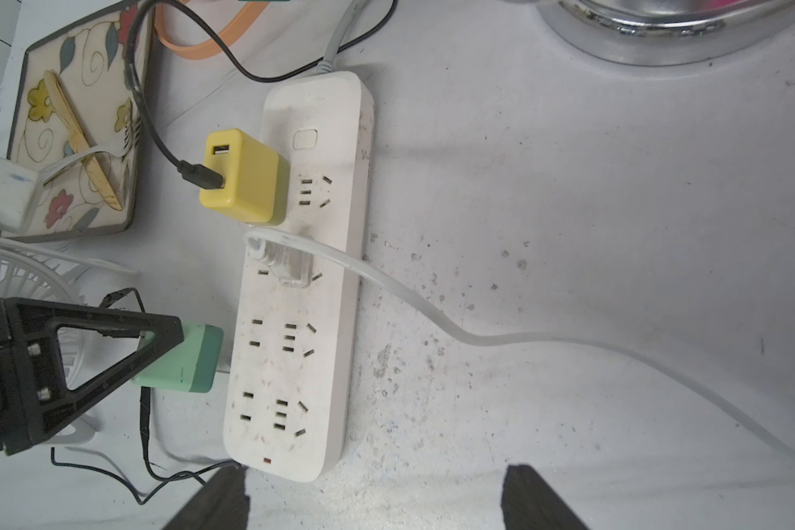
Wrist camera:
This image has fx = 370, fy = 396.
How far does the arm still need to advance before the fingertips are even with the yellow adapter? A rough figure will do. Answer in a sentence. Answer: For the fingertips to be even with the yellow adapter, the arm must advance 142 mm.
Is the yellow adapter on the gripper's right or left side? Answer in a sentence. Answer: The lateral correction needed for the yellow adapter is to the left.
